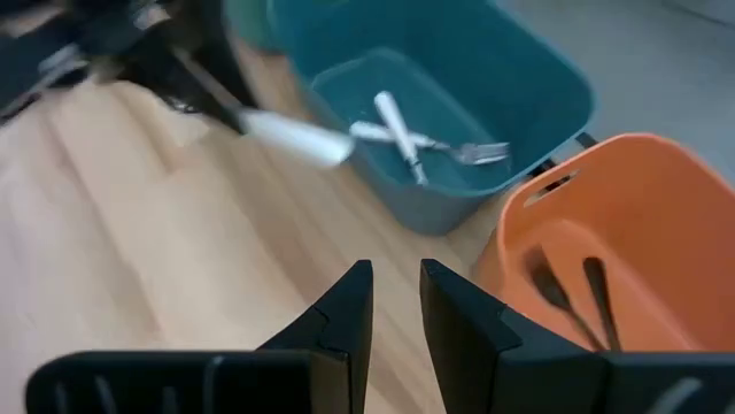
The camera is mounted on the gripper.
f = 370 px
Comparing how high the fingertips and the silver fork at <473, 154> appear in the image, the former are lower.
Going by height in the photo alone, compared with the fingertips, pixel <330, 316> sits lower.
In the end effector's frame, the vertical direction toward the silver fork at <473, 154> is down.
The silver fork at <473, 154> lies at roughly 40.8 centimeters from the camera.
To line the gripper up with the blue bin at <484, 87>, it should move 11.7 centimeters right and 3.7 centimeters up.
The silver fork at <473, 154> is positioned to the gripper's right.
